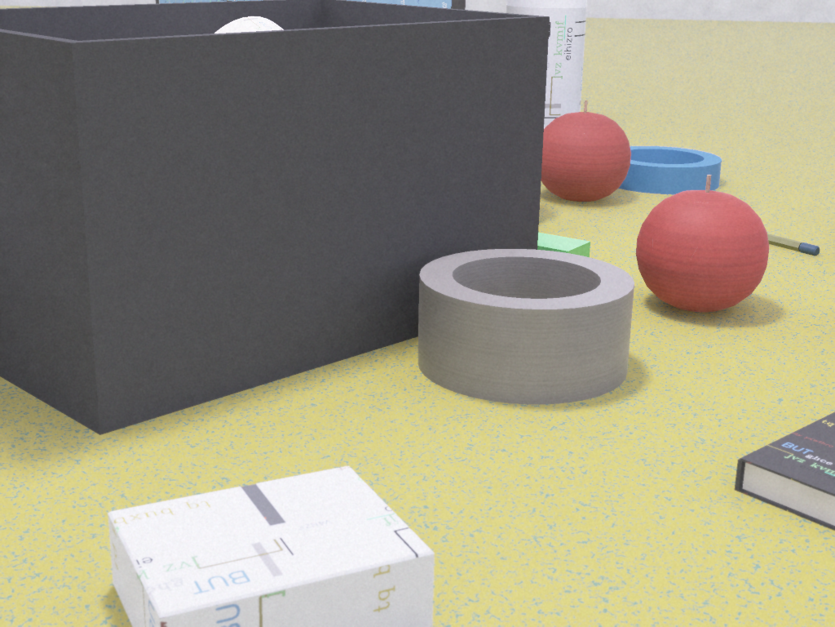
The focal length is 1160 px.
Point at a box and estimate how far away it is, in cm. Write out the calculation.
Pixel: (272, 558)
Endpoints: (110, 546), (426, 546)
Apparent size = 426 − 110 = 316 px
Physical size ≈ 10.6 cm
Distance = focal length × physical size / apparent size = 1160 × 10.6 / 316 = 38.9 cm
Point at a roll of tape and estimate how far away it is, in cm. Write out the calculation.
Pixel: (524, 331)
Endpoints: (418, 321), (629, 331)
Apparent size = √((629 − 418)² + (331 − 321)²) = 211 px
Physical size ≈ 10.5 cm
Distance = focal length × physical size / apparent size = 1160 × 10.5 / 211 = 57.7 cm
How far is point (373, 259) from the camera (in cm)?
61.0
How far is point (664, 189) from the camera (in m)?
1.02
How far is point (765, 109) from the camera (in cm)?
153.7
